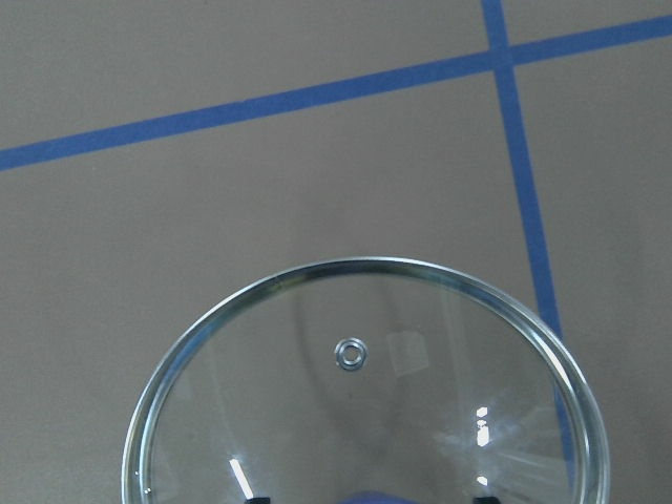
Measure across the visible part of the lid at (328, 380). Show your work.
Physical span ≈ 17.0 cm
Edges: (150, 380), (584, 380)
Span in pixels = 584 − 150 = 434 px
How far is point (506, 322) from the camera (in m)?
0.19
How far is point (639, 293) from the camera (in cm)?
25.6
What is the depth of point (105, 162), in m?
0.25
